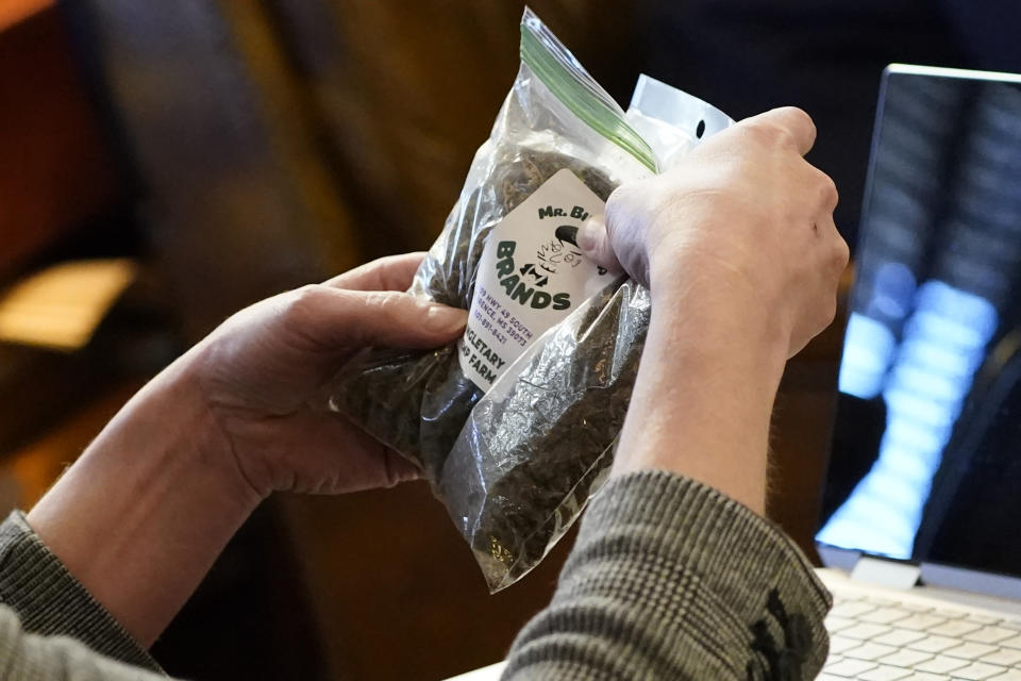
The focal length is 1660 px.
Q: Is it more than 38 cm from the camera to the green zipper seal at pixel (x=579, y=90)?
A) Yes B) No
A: A) Yes
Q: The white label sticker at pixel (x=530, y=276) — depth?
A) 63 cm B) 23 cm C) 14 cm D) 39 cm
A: A) 63 cm
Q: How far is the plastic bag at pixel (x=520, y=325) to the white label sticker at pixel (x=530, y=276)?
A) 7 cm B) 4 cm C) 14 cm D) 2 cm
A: D) 2 cm
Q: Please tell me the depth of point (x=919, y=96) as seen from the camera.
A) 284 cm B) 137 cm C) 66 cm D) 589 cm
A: C) 66 cm
